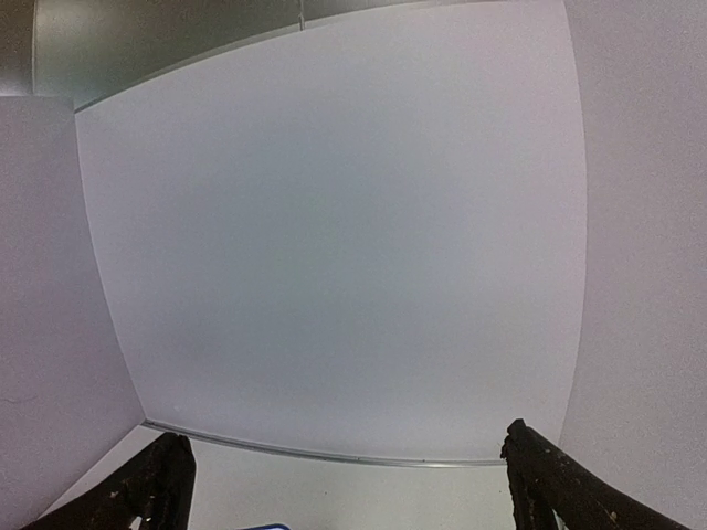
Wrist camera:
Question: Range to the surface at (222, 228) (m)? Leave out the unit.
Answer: 0.752

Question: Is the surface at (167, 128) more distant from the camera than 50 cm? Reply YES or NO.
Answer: YES

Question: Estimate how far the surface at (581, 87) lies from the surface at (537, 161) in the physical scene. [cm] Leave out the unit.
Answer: 15.2

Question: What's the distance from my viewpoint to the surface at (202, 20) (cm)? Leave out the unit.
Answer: 62.0

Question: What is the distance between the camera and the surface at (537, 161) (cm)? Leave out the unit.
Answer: 55.5

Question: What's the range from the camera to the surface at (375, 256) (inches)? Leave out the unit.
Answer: 26.8

